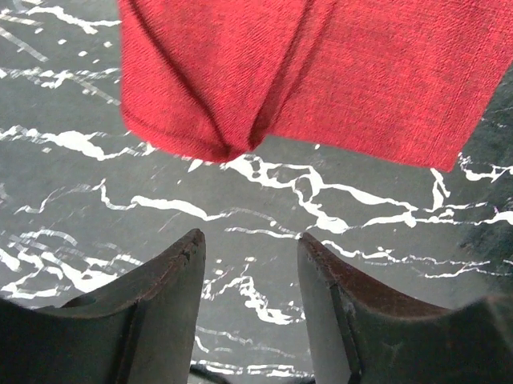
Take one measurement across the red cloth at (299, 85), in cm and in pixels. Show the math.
Real size ~ 17.4 cm
Endpoints: (121, 85), (496, 85)
Size in pixels = 496 - 121 = 375 px
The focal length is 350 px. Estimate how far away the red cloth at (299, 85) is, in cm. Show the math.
Depth = focal length * real size / size in pixels = 350 * 17.4 / 375 = 16.2 cm
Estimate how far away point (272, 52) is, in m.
0.15
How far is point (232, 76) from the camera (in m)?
0.16
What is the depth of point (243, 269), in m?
0.26
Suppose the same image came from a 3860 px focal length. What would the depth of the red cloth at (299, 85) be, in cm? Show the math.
Depth = focal length * real size / size in pixels = 3860 * 17.4 / 375 = 179.1 cm
